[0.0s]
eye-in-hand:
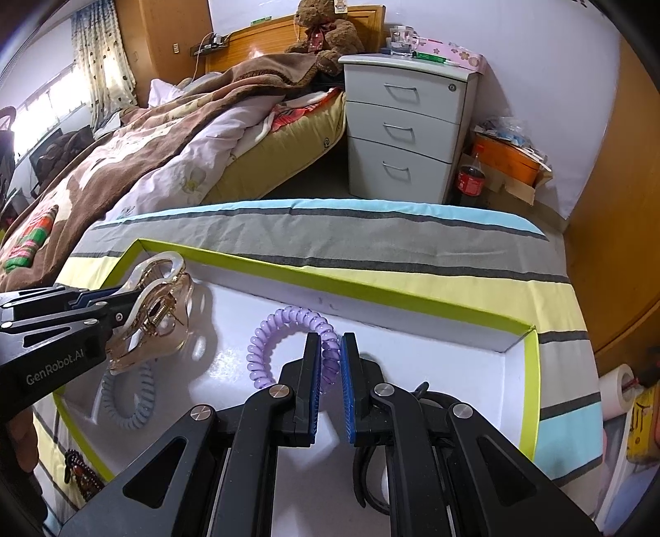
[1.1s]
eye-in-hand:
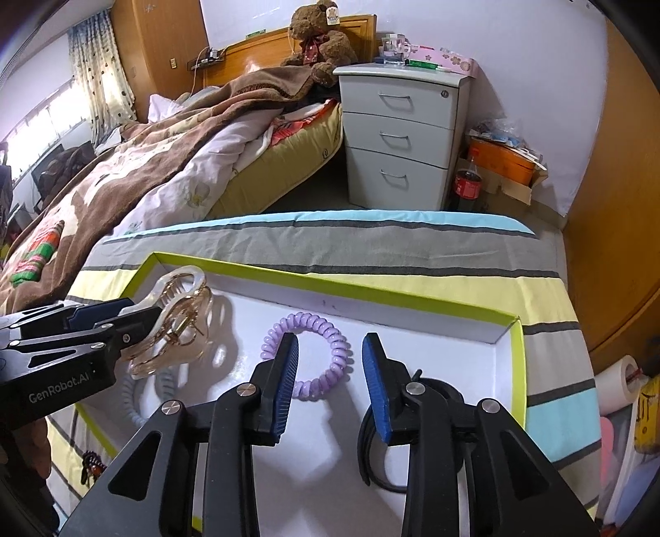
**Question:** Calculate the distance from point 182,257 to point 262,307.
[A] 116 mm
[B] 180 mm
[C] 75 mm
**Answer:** [C] 75 mm

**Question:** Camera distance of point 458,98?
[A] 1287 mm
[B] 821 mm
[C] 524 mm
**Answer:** [C] 524 mm

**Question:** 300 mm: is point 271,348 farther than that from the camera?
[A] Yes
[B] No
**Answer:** [B] No

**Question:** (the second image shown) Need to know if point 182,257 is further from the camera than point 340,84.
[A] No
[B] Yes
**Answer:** [A] No

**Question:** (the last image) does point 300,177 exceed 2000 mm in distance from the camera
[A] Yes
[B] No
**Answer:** [B] No

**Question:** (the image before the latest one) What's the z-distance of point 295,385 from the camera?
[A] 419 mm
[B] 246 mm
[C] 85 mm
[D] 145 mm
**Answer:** [C] 85 mm

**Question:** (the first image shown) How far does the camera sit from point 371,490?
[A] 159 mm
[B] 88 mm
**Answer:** [B] 88 mm

